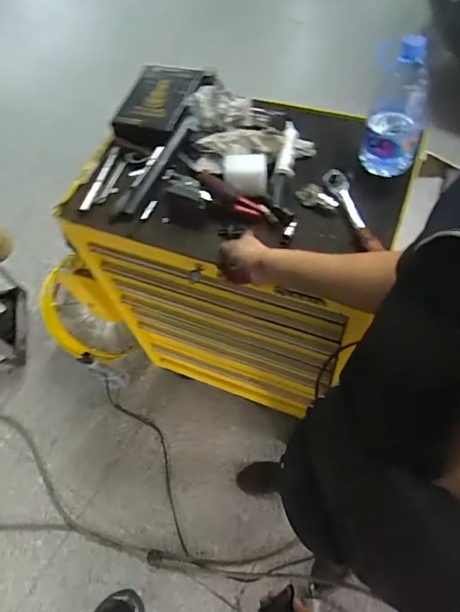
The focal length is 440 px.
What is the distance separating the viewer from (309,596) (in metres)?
1.31

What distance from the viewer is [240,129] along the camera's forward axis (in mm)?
891

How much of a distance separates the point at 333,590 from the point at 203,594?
391mm

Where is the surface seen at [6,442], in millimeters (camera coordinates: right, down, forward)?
(-836, 512, 1660)

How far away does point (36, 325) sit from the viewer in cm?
181.0

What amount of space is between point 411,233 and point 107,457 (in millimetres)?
1253

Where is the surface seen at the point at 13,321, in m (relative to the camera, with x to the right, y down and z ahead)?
(-0.853, 0.060, 1.747)

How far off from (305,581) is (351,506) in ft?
2.99

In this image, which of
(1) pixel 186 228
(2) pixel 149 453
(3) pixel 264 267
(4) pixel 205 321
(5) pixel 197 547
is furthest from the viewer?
(2) pixel 149 453

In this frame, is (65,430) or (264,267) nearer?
(264,267)

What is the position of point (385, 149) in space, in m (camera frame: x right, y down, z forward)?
(0.290, -0.291, 0.826)

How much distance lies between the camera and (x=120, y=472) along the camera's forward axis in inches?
61.70

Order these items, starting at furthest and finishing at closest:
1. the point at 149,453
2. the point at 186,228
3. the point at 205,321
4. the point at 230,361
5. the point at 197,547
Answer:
the point at 149,453
the point at 197,547
the point at 230,361
the point at 205,321
the point at 186,228

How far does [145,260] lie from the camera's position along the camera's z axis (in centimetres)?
92.3

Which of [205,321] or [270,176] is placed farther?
[205,321]

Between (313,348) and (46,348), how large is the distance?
1.25 meters

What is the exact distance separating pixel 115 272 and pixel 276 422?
886mm

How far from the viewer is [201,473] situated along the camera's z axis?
5.100 ft

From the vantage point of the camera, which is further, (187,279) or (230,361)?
(230,361)

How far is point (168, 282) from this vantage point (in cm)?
98.1

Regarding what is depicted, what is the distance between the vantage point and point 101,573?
1.41 m

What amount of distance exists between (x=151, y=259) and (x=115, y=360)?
846 millimetres

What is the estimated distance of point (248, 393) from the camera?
4.863 feet
